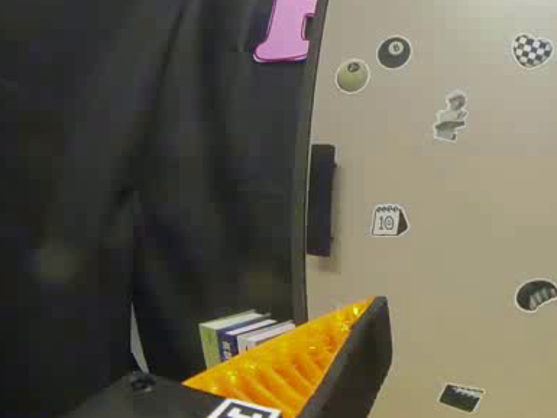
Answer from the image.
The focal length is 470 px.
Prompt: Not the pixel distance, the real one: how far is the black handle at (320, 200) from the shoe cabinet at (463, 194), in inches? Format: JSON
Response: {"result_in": 6.7}

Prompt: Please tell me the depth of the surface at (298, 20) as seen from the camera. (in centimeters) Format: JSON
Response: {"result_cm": 118.4}

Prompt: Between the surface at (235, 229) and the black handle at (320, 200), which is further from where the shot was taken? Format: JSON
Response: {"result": "surface at (235, 229)"}

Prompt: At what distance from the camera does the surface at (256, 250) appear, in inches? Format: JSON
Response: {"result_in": 48.2}

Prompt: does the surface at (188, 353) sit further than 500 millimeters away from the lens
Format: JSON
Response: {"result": true}

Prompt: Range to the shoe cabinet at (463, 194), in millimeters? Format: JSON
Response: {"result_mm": 487}

